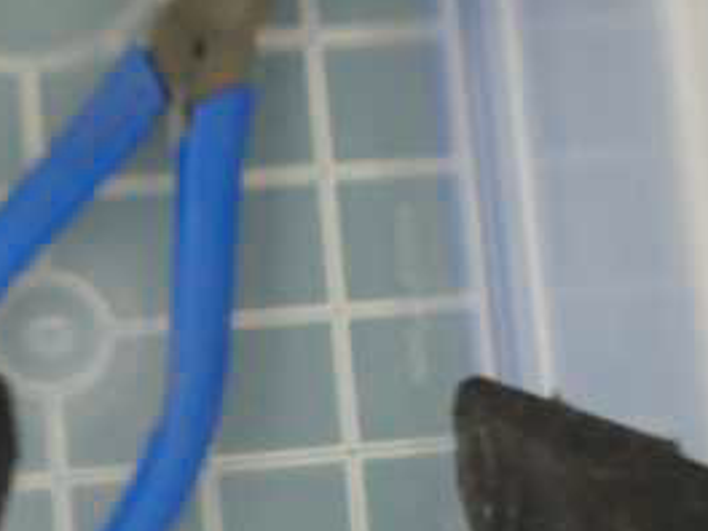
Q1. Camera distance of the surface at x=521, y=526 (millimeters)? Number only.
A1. 132

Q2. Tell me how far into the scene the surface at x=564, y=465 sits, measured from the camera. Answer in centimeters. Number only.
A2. 12

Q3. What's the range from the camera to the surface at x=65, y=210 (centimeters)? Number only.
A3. 30

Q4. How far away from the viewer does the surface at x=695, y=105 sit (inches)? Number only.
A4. 13

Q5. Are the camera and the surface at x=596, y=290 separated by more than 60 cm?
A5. No.

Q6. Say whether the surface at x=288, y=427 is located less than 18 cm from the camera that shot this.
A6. No.

